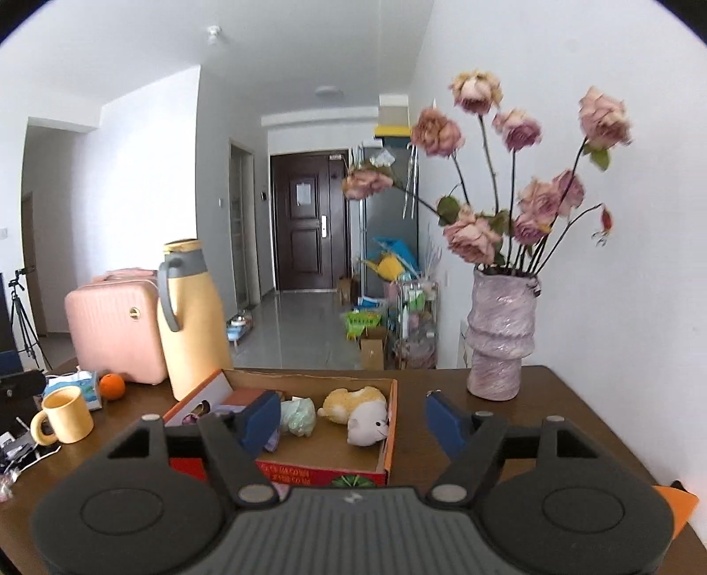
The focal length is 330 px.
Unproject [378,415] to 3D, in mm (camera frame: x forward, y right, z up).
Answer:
(460, 34, -138)

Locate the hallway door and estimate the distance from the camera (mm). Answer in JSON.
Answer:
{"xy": [306, 230], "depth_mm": 4656}

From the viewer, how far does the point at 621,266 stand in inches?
16.93

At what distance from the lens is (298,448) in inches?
18.21

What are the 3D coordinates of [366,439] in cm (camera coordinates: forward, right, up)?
(43.8, 1.6, -16.7)

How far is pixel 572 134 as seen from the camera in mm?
508

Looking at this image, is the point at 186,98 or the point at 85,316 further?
the point at 186,98

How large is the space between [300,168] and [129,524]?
496.6 cm

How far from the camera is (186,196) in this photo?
97.51 inches

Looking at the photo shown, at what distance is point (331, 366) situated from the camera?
2.546 meters

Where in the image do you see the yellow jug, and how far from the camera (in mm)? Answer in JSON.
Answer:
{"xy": [191, 327], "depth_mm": 536}

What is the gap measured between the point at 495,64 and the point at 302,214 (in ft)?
13.277

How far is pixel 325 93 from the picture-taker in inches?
127.08

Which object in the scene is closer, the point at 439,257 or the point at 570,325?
the point at 570,325

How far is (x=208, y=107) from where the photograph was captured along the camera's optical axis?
244.9cm

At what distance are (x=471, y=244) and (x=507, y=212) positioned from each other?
0.463 ft

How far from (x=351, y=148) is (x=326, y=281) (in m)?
2.008

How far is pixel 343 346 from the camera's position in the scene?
290.6 cm

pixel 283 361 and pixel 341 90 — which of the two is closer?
pixel 283 361
